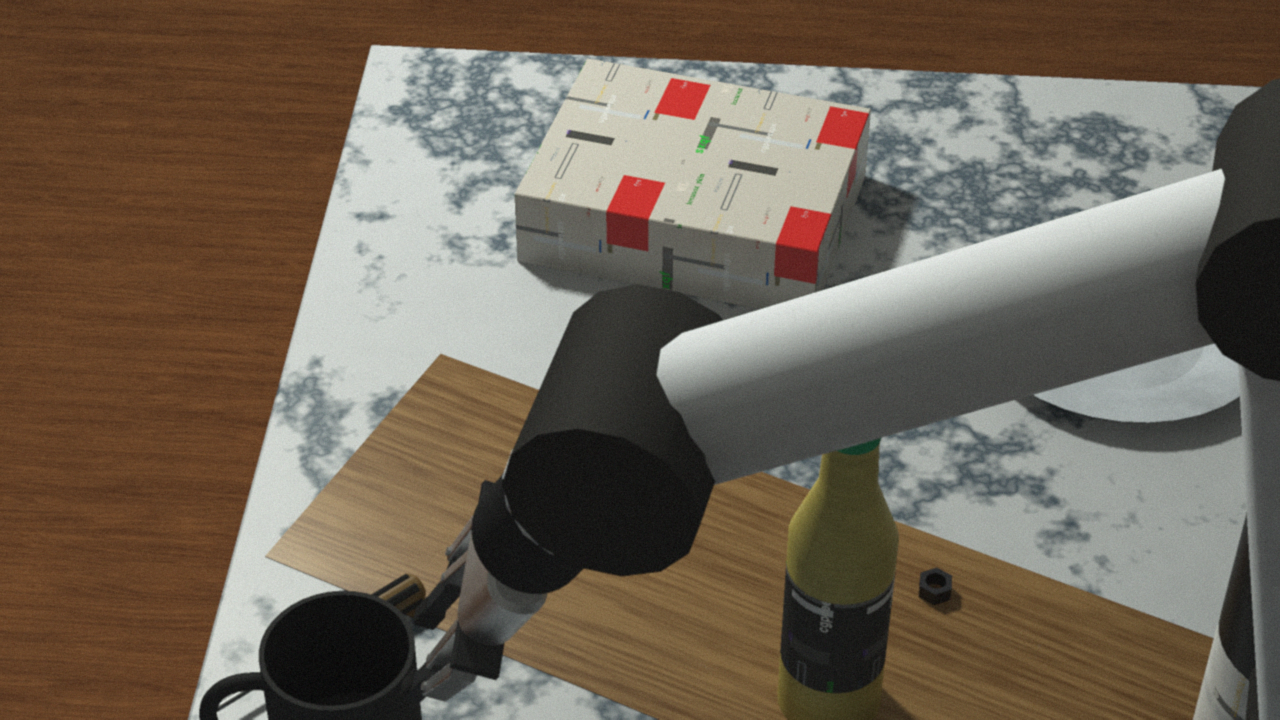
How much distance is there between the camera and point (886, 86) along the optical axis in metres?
1.819

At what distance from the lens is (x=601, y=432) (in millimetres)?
943

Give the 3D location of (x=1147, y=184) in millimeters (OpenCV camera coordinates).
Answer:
(371, -128, 1732)

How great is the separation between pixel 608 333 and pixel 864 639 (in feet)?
1.244

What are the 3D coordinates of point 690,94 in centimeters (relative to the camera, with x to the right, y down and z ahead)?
(3.6, -19.1, 170.7)

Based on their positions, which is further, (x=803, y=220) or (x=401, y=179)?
(x=401, y=179)

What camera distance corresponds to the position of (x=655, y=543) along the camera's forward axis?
0.978 metres

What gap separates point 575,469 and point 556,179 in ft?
2.281

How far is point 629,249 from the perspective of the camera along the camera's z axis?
162.6 cm

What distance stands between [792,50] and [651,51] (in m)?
0.195

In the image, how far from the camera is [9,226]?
2984mm

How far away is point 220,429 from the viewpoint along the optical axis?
8.916 ft

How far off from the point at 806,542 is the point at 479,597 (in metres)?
0.232

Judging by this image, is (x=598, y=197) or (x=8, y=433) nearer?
(x=598, y=197)

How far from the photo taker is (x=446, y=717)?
1.367m

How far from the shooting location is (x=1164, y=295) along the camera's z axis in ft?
2.968

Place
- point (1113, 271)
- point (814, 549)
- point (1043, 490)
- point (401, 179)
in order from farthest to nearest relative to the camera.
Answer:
point (401, 179) > point (1043, 490) > point (814, 549) > point (1113, 271)
